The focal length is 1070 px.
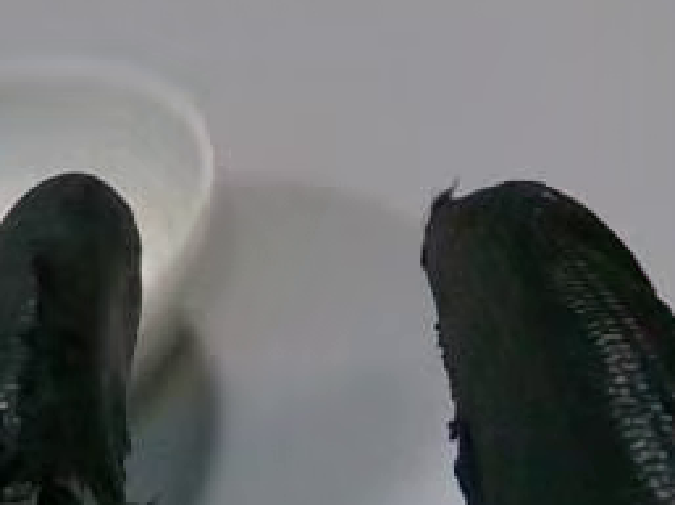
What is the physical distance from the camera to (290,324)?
289 mm

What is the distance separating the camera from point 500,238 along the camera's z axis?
0.285 feet

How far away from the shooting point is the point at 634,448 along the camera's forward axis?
0.221ft

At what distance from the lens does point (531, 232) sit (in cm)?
8.5

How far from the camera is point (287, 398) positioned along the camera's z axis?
0.894 feet

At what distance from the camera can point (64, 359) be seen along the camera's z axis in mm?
73

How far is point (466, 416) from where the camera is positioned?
0.282 feet

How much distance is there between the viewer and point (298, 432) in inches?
10.38

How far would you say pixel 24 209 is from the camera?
0.297 ft
